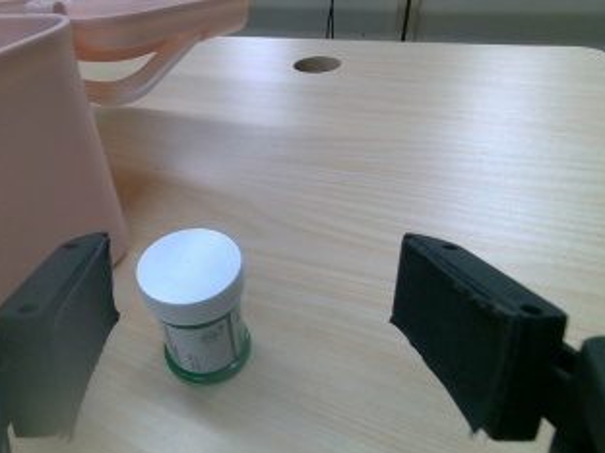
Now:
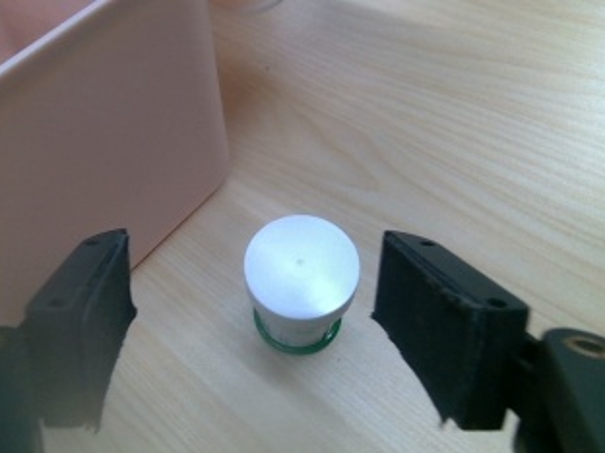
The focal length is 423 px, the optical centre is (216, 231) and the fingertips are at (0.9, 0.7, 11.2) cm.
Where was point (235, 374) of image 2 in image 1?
[149, 415]
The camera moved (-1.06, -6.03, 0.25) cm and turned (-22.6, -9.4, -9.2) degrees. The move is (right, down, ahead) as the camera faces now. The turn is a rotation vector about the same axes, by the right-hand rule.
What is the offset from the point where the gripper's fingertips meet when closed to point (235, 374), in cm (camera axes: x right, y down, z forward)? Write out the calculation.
In image 1: (149, 415)
Lens distortion: small
With the camera's turn undone = (149, 415) rotated by (22.6, 9.4, 9.2) degrees = (209, 230)
Disparity in y = 230 − 374 = -144 px
Pixels from centre = 230 − 231 = -1 px
Depth = (focal length × move down − pixels from centre × move ahead) ÷ disparity = (423 × (-6.03) − (-1) × 0.25) ÷ (-144) = (-2550.69 − (-0.25)) ÷ (-144) = -2550.44 ÷ (-144) = 17.7 cm
Right of the camera = (x − centre x) × depth ÷ focal length = (235 − 216) × 17.7 ÷ 423 = 0.8 cm
Down from the camera = (y − centre y) × depth ÷ focal length = (374 − 231) × 17.7 ÷ 423 = 6.0 cm
Offset = (right, down, depth) − fingertips = (0.8, 6.0, 17.7) − (0.9, 0.7, 11.2) = (-0.1, 5.3, 6.5) cm
Would the fingertips close on that exact spot? no
